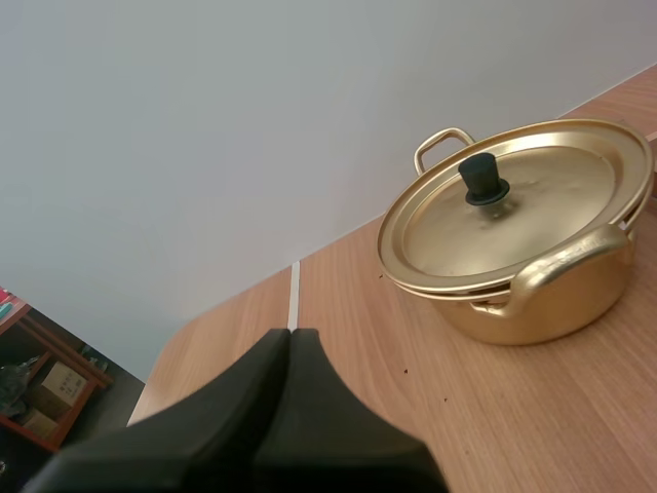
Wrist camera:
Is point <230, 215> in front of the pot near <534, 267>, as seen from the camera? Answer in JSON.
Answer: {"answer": false}
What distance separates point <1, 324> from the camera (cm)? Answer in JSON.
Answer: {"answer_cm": 155.7}
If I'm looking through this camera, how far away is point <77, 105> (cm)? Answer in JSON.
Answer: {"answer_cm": 40.1}
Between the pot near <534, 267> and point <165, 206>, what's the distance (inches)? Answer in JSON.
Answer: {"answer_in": 16.4}
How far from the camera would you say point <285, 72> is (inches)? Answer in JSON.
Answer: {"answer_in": 15.6}
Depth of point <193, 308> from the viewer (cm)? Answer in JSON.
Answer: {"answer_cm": 55.3}
